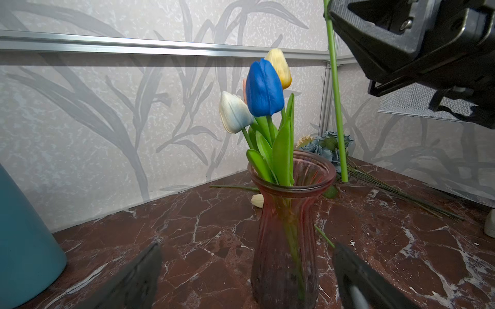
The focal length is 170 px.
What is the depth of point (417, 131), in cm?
59.3
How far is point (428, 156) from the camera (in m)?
0.579
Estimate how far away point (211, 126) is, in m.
0.601
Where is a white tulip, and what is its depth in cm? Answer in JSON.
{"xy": [236, 116], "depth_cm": 18.5}
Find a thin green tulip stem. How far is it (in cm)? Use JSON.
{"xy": [248, 140], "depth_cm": 20.3}
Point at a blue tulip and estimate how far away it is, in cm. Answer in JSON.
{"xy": [263, 85], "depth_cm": 13.0}
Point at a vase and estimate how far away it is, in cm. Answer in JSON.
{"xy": [284, 271], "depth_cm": 21.9}
